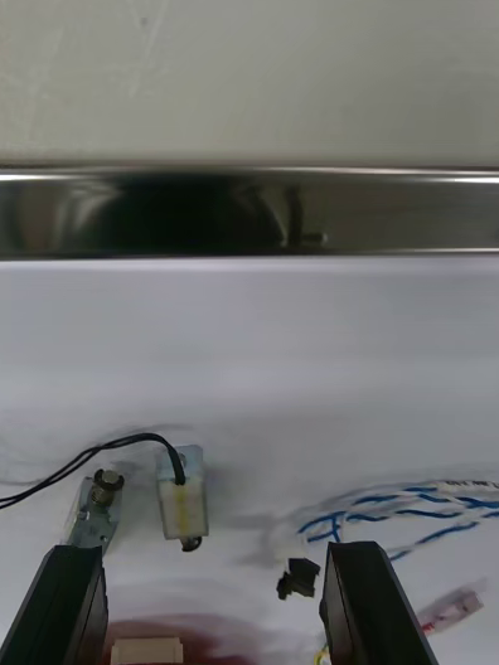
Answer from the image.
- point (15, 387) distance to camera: 4.0 inches
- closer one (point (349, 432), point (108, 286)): point (108, 286)
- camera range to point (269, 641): 6.5 inches
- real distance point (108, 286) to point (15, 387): 1.2 inches
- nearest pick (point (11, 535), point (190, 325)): point (190, 325)
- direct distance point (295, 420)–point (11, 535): 3.1 inches
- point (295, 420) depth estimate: 4.7 inches
